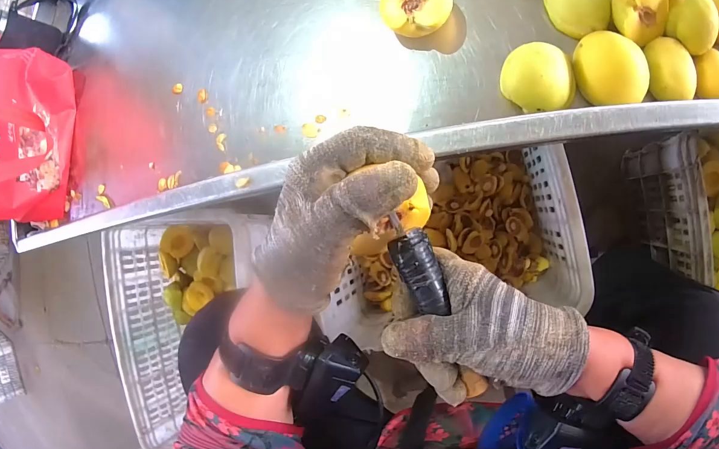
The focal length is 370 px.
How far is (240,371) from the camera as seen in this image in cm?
22.7

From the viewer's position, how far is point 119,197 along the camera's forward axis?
0.41 meters

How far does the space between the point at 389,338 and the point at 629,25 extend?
0.31m

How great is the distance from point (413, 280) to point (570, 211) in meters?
0.28

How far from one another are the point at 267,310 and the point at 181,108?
28.4 centimetres

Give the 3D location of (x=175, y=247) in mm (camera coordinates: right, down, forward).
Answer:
(-371, 47, 683)

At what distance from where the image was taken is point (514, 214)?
1.821 feet

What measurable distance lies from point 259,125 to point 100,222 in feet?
0.73

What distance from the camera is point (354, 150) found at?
202mm

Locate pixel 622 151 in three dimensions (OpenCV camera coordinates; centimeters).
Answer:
(51.7, -14.6, 58.7)

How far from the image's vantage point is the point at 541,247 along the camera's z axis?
569mm

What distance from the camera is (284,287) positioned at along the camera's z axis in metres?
0.20

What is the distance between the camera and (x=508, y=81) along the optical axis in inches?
10.08

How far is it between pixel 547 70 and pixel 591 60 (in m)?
0.04

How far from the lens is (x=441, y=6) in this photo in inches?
10.21

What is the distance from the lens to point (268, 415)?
24.5 centimetres

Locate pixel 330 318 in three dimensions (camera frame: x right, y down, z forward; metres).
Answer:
(-0.040, 0.127, 0.494)
